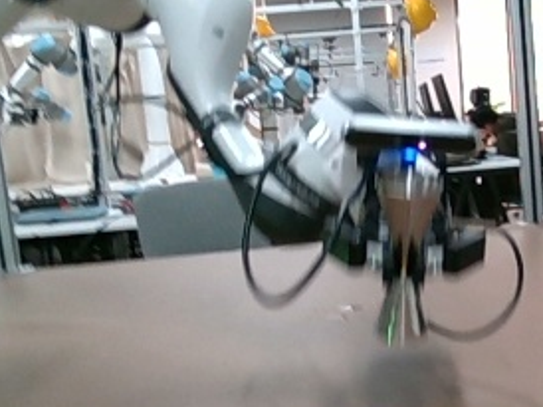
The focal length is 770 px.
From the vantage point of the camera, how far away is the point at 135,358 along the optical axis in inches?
37.13

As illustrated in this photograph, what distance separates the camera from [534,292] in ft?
3.32

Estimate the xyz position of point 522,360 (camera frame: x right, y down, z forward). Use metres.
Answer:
(0.252, 0.158, 0.740)

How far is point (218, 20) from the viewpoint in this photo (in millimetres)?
841

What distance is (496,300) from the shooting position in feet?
3.27

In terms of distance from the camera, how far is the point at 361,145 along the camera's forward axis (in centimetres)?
61.5

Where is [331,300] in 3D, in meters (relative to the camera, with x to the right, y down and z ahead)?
(0.090, 0.142, 1.122)

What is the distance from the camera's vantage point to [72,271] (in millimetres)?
1711

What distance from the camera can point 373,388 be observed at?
720mm

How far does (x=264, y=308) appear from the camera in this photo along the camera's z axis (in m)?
1.12

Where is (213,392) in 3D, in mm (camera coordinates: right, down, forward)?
(-56, 187, 772)

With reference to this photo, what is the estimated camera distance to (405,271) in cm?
63.2
